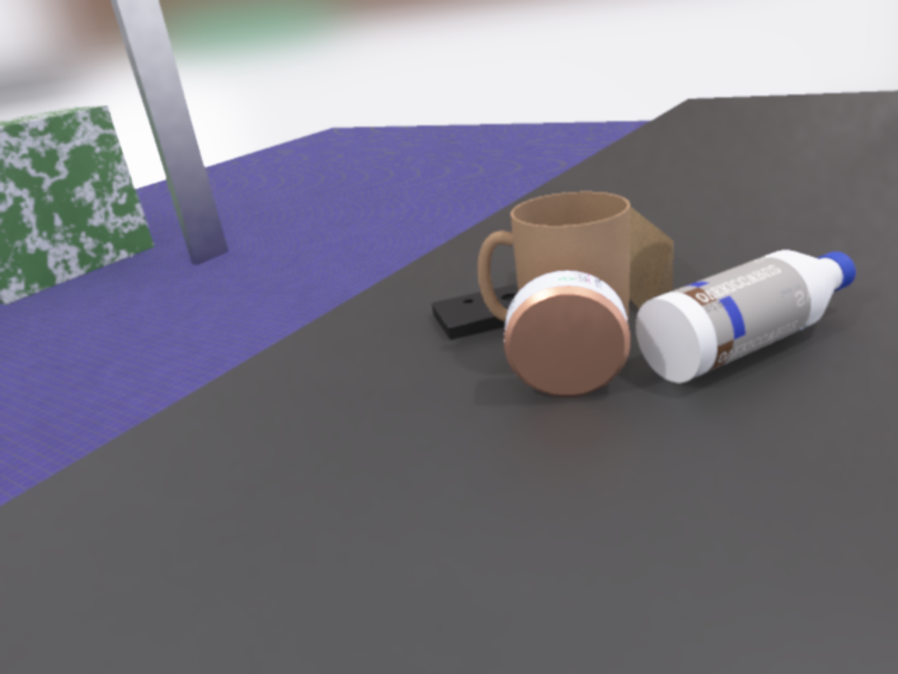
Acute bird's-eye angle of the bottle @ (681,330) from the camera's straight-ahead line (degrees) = 65
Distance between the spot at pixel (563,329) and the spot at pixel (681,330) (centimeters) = 8
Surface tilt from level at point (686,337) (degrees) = 90
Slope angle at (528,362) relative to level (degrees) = 90
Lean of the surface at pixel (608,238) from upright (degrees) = 0
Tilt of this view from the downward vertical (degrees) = 64
